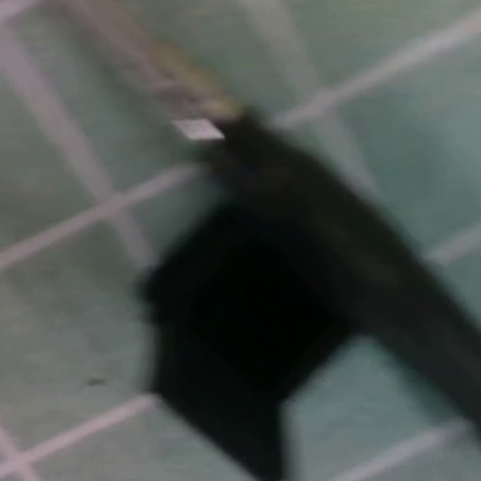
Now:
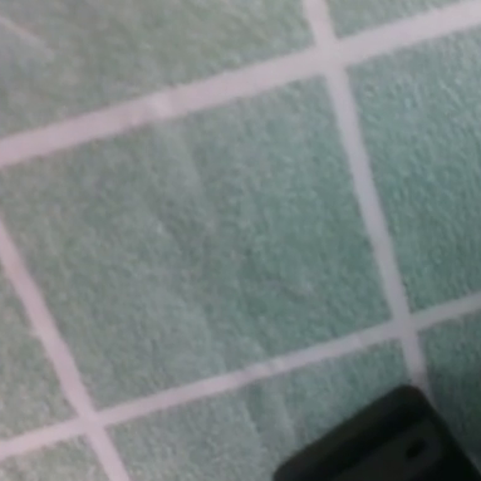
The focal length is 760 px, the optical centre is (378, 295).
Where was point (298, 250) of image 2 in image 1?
[14, 157]
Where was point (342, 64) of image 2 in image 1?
[10, 16]
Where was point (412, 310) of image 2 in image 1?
[114, 192]
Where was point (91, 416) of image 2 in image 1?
out of view
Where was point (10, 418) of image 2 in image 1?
out of view
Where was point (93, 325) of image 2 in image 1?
out of view
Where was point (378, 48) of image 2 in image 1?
[33, 0]
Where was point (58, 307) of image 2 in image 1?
out of view
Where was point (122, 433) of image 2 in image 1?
out of view
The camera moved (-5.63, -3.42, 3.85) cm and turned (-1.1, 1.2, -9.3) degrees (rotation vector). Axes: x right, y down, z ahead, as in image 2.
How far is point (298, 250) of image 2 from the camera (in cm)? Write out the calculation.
Match in image 1: (14, 157)
Lens distortion: small
Corrected for the turn = (14, 157) rotated by (1.1, -1.2, 9.3) degrees = (21, 81)
Shift in x = 21 − 298 = -277 px
Pixels from centre = 21 − 378 = -357 px
Depth = (focal length × move right − pixels from centre × move ahead) / shift = (760 × (-5.63) − (-357) × 3.85) / (-277) = (-4278.8 − (-1374.45)) / (-277) = -2904.35 / (-277) = 10.5 cm
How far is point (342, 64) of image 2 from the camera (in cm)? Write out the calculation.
Match in image 1: (10, 16)
Lens distortion: small
Corrected for the turn = (10, 16) rotated by (1.1, -1.2, 9.3) degrees = (39, -62)
Shift in x = 39 − 342 = -303 px
Pixels from centre = 39 − 378 = -339 px
Depth = (focal length × move right − pixels from centre × move ahead) / shift = (760 × (-5.63) − (-339) × 3.85) / (-303) = (-4278.8 − (-1305.15)) / (-303) = -2973.65 / (-303) = 9.8 cm
